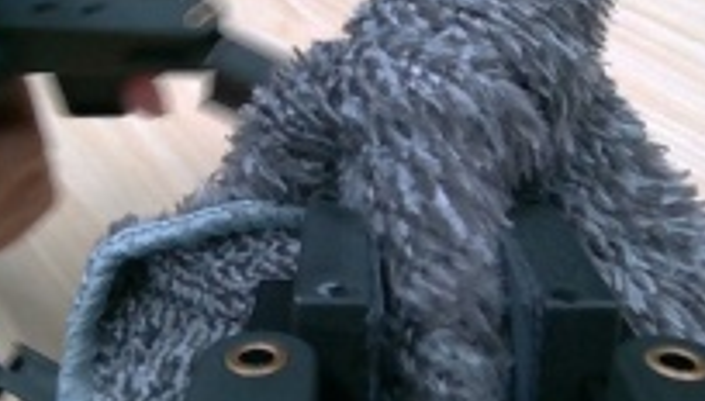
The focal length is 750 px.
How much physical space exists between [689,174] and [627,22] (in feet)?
0.321

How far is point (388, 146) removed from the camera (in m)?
0.087

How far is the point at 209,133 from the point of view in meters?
0.325

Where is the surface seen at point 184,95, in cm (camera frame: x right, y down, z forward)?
(-7.8, -4.9, 34.8)

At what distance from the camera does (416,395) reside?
78 mm

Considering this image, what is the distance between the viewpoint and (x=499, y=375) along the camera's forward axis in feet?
0.261

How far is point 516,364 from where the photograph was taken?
0.261ft

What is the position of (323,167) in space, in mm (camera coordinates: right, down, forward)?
(-4, -4, 95)

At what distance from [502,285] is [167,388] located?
0.146ft

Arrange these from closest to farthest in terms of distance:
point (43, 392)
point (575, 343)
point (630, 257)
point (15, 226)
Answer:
point (575, 343) → point (630, 257) → point (43, 392) → point (15, 226)

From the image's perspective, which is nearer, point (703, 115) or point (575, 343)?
point (575, 343)

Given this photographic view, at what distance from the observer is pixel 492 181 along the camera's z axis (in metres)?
0.088

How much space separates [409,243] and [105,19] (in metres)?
0.095

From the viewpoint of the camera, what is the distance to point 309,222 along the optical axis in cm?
8.6

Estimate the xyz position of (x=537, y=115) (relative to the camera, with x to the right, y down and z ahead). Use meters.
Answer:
(0.022, -0.010, 0.090)

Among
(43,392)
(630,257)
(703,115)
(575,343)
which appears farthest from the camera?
(703,115)

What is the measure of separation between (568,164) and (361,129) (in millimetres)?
27

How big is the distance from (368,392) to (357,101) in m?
0.035

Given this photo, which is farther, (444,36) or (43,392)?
(43,392)

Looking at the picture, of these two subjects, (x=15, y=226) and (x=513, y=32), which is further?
(x=15, y=226)

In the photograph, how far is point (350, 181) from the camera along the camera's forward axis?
0.296 feet

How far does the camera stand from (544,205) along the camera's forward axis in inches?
3.54
